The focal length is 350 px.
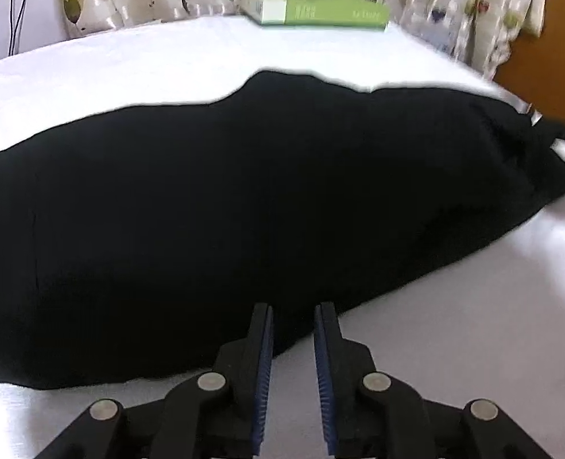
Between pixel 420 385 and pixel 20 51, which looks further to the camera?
pixel 20 51

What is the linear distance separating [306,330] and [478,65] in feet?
3.50

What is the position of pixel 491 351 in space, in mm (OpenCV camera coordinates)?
(108, 64, 153)

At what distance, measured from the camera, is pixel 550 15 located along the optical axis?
26.03 inches

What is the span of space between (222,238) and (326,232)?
2.03 inches

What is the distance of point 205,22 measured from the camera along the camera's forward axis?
48.3 cm

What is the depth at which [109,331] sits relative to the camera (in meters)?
0.13

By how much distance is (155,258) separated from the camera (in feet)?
0.51

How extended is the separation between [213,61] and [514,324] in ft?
1.24

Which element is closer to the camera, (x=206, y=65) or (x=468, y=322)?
(x=468, y=322)

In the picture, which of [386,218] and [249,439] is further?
[386,218]

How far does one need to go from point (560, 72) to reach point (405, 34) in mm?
612

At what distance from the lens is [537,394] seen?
13.5cm

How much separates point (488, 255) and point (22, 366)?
263mm

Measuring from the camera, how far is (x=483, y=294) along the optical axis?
177 millimetres

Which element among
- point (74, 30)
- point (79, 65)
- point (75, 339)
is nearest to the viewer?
point (75, 339)

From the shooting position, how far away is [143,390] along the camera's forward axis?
0.13m

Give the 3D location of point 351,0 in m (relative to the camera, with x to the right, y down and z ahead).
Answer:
(0.120, -0.406, 0.521)

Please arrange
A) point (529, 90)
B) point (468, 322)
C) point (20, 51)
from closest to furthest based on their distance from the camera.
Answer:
1. point (468, 322)
2. point (20, 51)
3. point (529, 90)

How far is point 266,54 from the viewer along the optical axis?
387 mm

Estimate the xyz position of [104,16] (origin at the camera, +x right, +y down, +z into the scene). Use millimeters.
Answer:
(-312, -366, 473)

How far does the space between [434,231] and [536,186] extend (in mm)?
143

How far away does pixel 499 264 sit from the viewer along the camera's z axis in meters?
0.19
